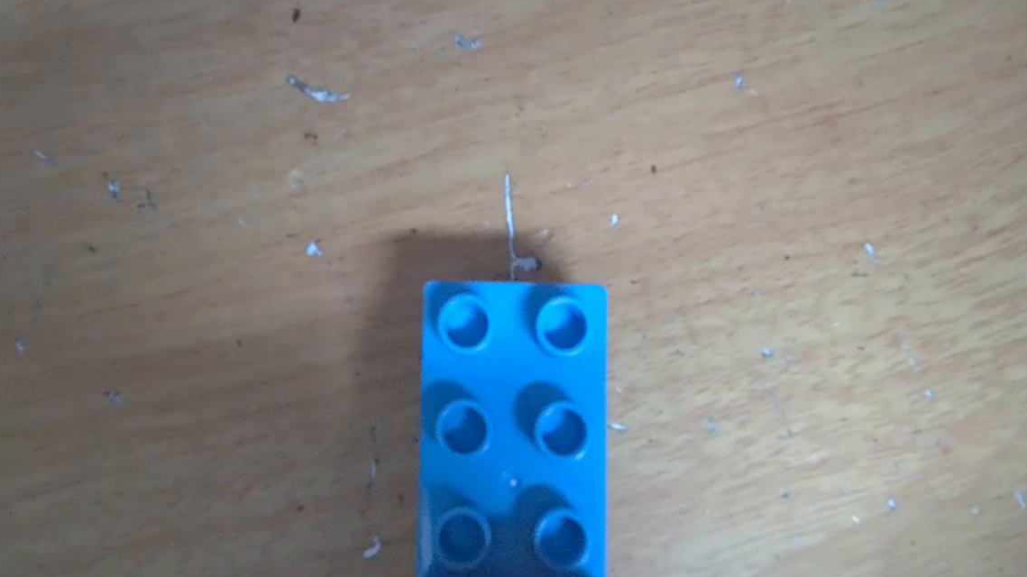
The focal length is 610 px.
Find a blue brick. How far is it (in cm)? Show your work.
Location: (516, 341)
Edges: (420, 433), (607, 437)
Size in the image = √((607 − 420)² + (437 − 433)²) = 187 px
Physical size ≈ 2.9 cm
Distance = focal length × physical size / size in the image = 610 × 2.9 / 187 = 9.5 cm
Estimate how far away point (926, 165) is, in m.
0.125
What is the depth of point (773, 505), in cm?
11.8
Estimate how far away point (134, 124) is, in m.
0.120
